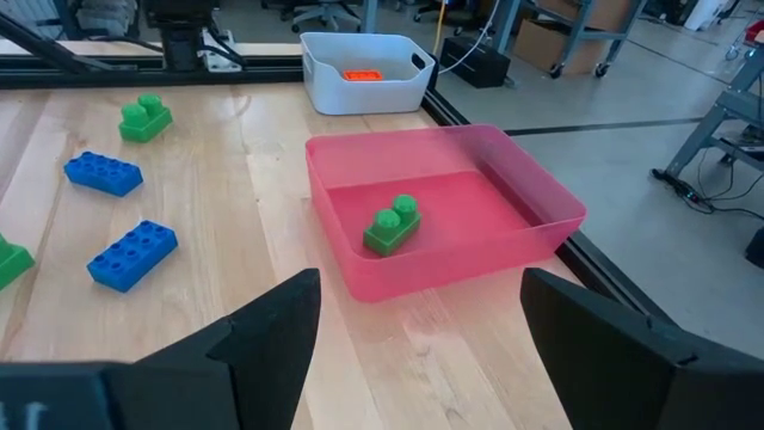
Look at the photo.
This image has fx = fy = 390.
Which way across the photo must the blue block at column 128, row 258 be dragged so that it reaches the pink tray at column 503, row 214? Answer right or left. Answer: Right
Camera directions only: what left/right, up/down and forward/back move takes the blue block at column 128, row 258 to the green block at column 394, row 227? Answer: Right: 21.6 centimetres, up: 2.4 centimetres, forward: 5.6 centimetres
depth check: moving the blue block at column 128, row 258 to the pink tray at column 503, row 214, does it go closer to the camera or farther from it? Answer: Farther
